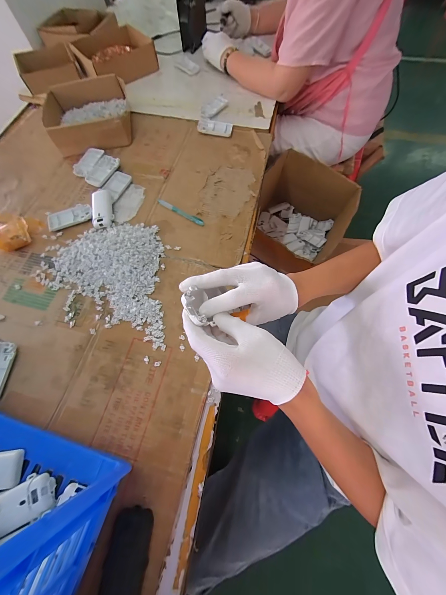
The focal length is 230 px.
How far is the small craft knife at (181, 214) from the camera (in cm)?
52.6
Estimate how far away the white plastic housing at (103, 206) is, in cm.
51.9
